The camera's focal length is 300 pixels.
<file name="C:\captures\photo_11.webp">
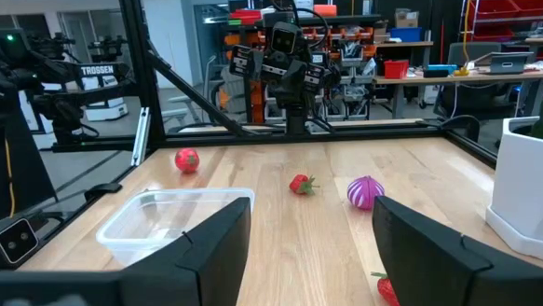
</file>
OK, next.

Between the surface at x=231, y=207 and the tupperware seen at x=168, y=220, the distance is 15.1 in.
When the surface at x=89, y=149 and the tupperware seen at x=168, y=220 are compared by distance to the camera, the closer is the tupperware seen at x=168, y=220.
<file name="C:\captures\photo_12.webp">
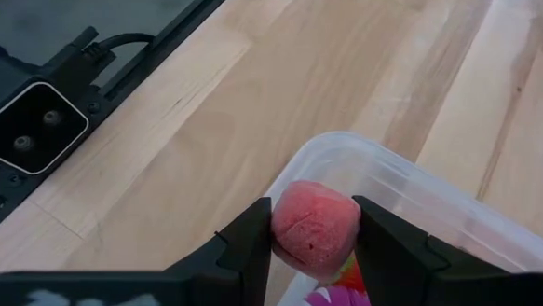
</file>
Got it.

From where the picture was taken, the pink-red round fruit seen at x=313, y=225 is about 3.2 in away.
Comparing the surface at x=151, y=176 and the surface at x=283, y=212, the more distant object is the surface at x=151, y=176.
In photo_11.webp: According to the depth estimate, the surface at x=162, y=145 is 30.8 in from the camera.
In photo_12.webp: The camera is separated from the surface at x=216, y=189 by 7.0 in.
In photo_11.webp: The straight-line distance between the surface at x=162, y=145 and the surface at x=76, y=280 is 31.1 in.
